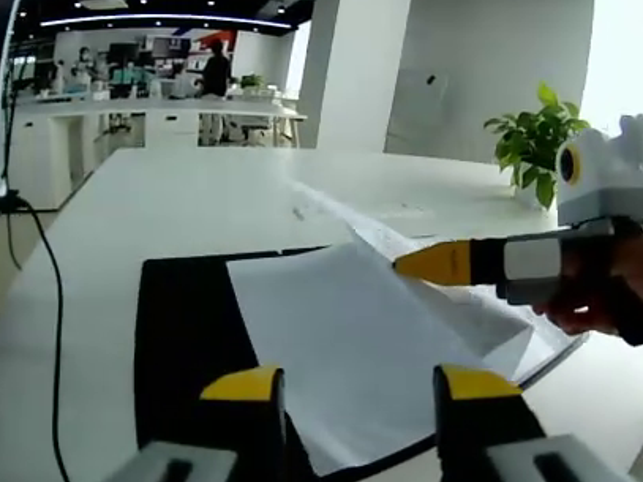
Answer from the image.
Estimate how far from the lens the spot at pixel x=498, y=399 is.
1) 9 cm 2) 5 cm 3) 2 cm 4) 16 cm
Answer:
1
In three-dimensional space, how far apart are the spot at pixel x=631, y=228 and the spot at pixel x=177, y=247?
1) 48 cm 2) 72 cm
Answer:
1
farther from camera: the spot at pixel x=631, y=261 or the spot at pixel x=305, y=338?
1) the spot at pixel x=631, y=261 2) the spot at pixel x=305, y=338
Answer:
2
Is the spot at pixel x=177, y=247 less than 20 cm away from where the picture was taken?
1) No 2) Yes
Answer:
1
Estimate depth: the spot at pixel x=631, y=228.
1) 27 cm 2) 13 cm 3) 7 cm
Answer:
2
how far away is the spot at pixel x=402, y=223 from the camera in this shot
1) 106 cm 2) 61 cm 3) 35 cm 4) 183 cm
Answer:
2
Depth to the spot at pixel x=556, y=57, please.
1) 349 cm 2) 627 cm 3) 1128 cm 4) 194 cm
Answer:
4
